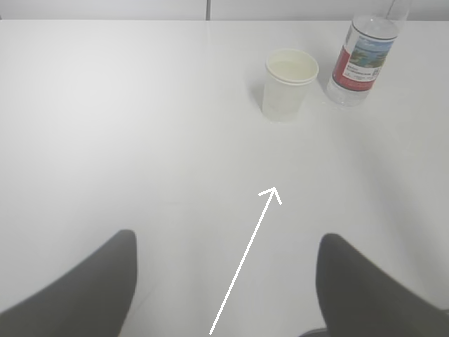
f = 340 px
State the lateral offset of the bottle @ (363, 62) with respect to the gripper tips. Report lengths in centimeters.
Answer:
18.5 cm right
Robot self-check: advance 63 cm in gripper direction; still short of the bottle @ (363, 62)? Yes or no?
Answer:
No
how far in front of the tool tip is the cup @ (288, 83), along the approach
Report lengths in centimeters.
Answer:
34.7 cm
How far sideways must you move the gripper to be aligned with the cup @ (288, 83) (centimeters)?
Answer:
7.8 cm right
